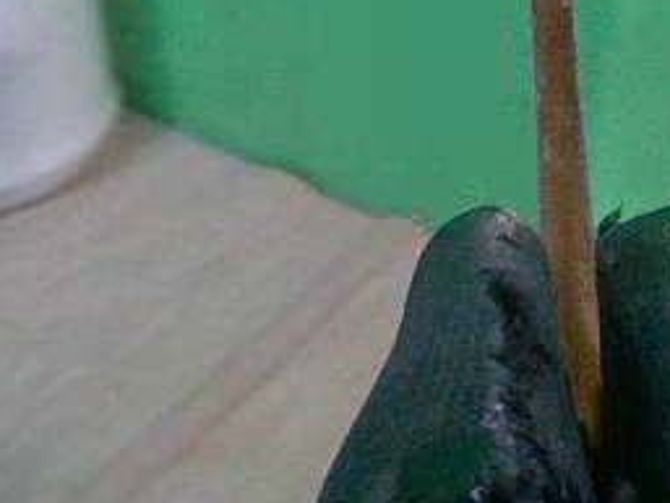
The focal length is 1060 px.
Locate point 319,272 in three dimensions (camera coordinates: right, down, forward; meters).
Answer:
(-0.004, 0.007, 0.356)

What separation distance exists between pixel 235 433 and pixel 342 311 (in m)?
0.06

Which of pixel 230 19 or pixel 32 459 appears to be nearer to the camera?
pixel 32 459

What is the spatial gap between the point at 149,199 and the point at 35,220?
0.04 m

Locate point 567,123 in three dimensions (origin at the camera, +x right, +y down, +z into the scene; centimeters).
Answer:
(2.2, -1.2, 9.8)

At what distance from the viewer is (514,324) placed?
7.3 cm

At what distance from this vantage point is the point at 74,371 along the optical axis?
1.065 ft

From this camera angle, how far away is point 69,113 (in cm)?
35.9

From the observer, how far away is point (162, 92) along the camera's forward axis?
1.340 ft

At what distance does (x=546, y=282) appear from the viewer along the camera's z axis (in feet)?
0.27

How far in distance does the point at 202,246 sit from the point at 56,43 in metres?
0.08

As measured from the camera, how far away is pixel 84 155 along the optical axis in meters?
0.37

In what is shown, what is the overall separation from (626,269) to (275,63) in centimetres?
29.4

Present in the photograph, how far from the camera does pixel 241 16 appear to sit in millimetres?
364

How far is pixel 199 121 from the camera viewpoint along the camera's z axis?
1.330 ft

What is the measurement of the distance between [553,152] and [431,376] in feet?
0.11

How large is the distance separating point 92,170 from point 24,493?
139 millimetres

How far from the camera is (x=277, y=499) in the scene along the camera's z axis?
0.29m

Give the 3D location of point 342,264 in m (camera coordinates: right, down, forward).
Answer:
(0.004, 0.004, 0.358)
